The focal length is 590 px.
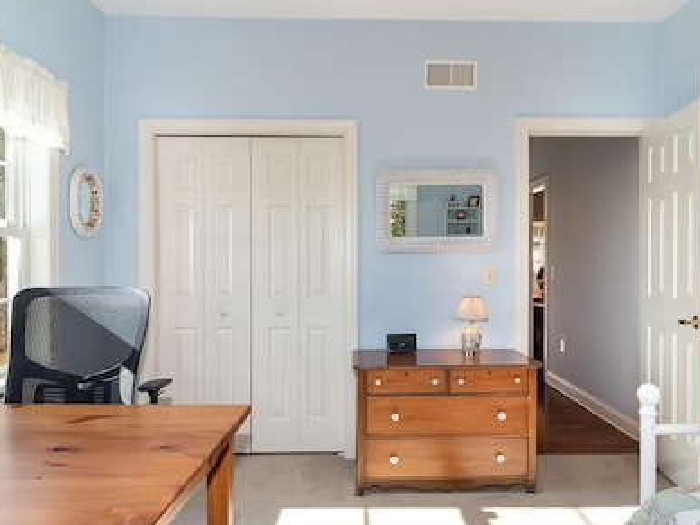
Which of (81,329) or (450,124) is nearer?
(81,329)

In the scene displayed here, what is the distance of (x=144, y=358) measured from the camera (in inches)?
141

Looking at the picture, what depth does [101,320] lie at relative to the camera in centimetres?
220

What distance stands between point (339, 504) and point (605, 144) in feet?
11.4

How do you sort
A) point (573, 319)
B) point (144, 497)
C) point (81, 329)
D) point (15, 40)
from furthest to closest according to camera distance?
1. point (573, 319)
2. point (15, 40)
3. point (81, 329)
4. point (144, 497)

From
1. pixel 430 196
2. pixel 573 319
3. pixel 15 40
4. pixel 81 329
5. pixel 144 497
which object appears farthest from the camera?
pixel 573 319

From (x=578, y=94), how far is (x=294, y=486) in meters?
2.80

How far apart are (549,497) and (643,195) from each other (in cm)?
183

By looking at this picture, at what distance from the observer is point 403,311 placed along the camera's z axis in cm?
354

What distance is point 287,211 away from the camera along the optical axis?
3630 mm

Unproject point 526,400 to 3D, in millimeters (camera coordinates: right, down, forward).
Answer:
(912, 712, 3014)

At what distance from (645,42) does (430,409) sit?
255 centimetres

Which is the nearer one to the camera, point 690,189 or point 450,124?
point 690,189

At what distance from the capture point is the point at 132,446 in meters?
1.37

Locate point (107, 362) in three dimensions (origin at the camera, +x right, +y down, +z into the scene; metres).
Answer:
(-0.89, 0.37, 2.18)

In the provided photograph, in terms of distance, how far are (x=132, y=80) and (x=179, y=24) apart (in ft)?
1.42

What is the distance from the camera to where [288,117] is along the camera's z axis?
3555mm

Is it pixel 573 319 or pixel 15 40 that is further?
pixel 573 319

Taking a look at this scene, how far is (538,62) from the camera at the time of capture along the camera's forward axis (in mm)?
3551

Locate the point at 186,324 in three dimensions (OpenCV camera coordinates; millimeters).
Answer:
(-1004, 383, 3643)

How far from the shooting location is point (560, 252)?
570cm

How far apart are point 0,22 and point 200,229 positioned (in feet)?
4.83

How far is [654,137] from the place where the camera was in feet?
11.0
